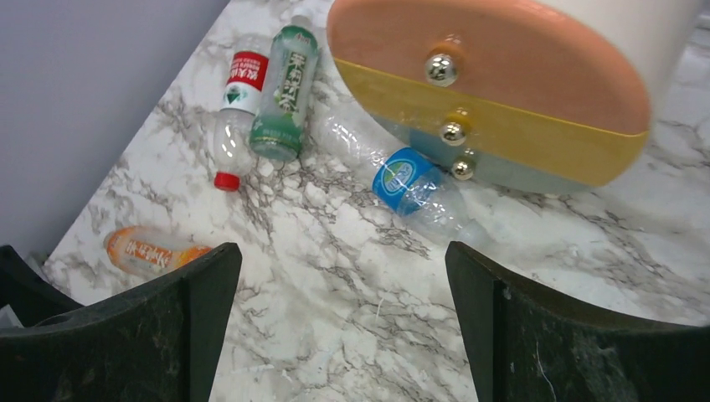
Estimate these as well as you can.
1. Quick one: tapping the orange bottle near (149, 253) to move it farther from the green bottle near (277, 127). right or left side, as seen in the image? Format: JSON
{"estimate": "right"}
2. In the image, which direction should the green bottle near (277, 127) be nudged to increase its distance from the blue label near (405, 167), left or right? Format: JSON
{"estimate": "left"}
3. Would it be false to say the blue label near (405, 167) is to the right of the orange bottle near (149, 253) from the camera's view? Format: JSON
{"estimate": "no"}
